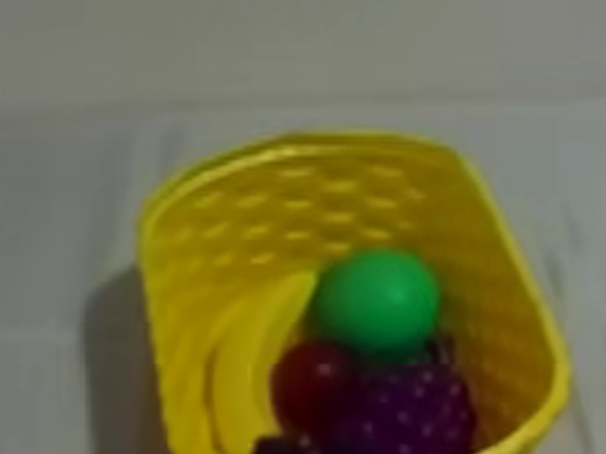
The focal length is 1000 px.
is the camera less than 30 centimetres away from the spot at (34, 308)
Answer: No.
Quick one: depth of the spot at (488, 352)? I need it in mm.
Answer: 508 millimetres.
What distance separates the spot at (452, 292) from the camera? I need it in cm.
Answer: 54.4 centimetres.
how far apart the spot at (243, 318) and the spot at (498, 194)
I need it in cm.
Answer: 20.4 centimetres.
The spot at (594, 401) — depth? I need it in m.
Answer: 0.549 metres.
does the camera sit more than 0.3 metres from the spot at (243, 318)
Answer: Yes.
